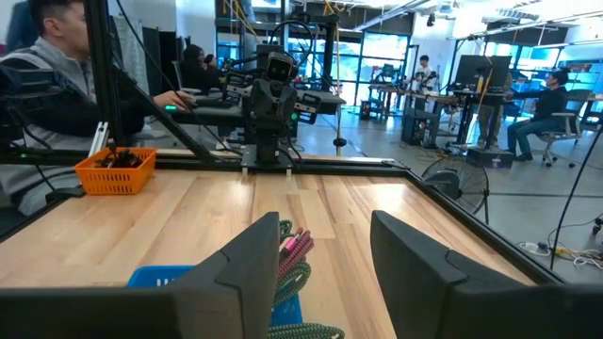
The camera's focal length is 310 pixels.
Operator: Identify whichever of point (519, 30) and point (71, 190) lies farther from the camera.
Robot: Point (519, 30)
Operator: need distance point (358, 36) to point (313, 160)
Robot: Approximately 15.7 ft
Operator: I'd like to know the distance between point (481, 66) and point (464, 167).
Robot: Approximately 9.3 ft
Operator: Could you check if point (313, 160) is closer to the camera than 1.6 ft? Answer yes or no.
Robot: No
Operator: Tell me how far into the scene point (358, 36) sits, measured from the camera.
Robot: Approximately 16.4 ft
